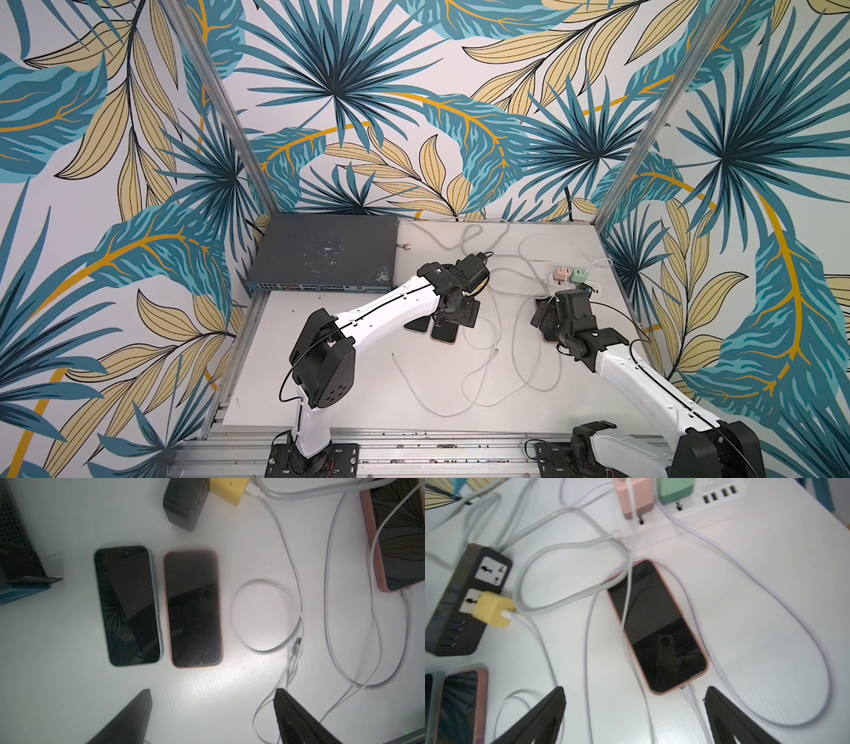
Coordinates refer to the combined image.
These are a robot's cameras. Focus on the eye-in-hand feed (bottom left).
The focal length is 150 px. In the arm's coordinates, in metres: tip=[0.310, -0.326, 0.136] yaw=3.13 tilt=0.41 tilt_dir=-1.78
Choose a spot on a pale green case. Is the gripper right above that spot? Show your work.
Pale green case: at (128, 606)
Going straight down, the gripper lands at: (205, 642)
Gap right in the image: about -0.102 m
Gap up in the image: about 0.048 m
Image right, in the arm's axes = (cos(yaw), sin(yaw)) = (cos(3.13), sin(3.13)) = (-1.000, 0.012)
Image up, in the arm's axes = (-sin(yaw), cos(yaw)) = (-0.012, -1.000)
Move = gap right * image right + gap up * image up = -0.102 * (-1.000, 0.012) + 0.048 * (-0.012, -1.000) = (0.101, -0.049) m
Goal = tip + move = (0.310, -0.326) + (0.101, -0.049) = (0.411, -0.375) m
Length of the move = sqrt(0.101^2 + (-0.049)^2) = 0.112 m
Lined up (within 0.02 m)? 0.112 >= 0.02, so no
